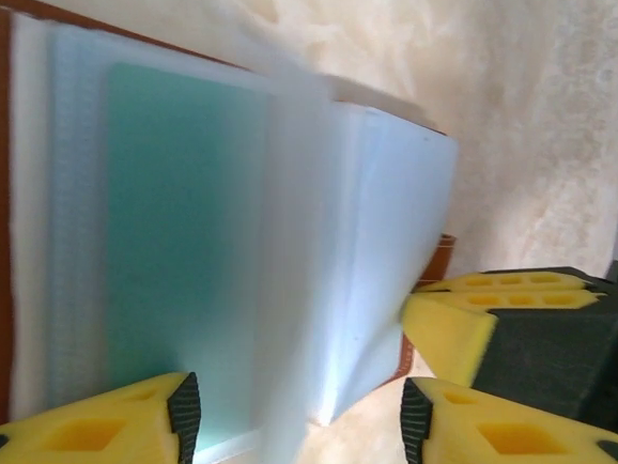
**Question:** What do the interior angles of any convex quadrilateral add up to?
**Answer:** They add up to 360 degrees.

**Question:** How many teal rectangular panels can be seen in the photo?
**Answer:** Just one

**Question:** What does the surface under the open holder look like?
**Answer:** Beige, marble-patterned surface

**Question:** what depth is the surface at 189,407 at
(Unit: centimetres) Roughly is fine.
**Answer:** Roughly 9 centimeters

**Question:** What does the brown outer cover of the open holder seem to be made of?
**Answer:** It seems to be made of leather or imitation leather.

